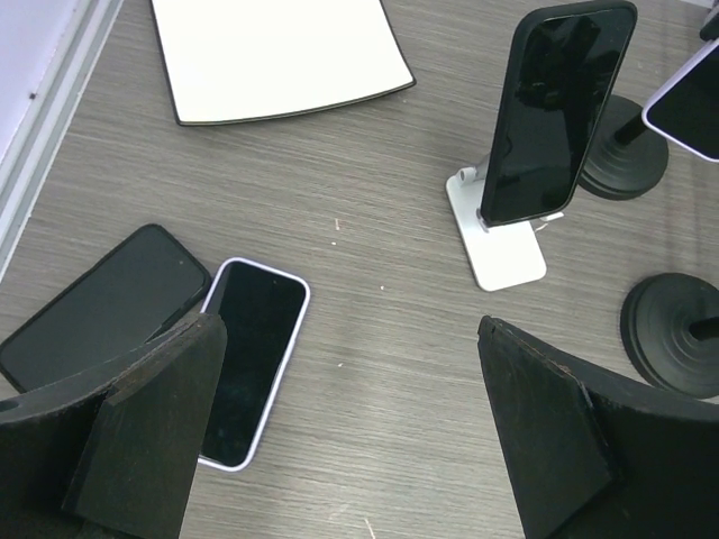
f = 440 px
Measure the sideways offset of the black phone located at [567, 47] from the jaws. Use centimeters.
12.4 cm right
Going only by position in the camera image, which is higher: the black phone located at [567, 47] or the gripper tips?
the black phone located at [567, 47]
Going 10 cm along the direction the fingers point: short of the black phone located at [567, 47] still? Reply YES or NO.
YES
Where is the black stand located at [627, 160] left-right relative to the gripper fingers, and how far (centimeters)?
26.0 cm right
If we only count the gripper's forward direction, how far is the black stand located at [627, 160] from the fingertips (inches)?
10.4 in
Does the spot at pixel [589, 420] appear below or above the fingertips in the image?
below
